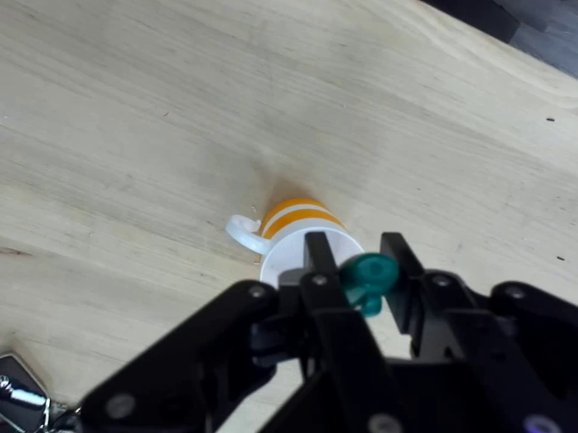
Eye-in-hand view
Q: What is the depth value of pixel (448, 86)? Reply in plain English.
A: Its depth is about 34.2 cm.
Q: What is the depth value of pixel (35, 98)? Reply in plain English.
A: Its depth is about 31.0 cm.
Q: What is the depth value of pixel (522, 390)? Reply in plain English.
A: Its depth is about 7.8 cm.
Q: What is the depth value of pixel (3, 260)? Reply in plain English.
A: Its depth is about 34.3 cm.
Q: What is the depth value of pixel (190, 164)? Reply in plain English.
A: Its depth is about 33.7 cm.
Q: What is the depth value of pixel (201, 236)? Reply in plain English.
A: Its depth is about 35.6 cm.
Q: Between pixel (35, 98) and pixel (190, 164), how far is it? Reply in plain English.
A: The distance is about 11.7 cm.
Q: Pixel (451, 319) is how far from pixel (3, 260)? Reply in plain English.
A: 35.7 cm or so.
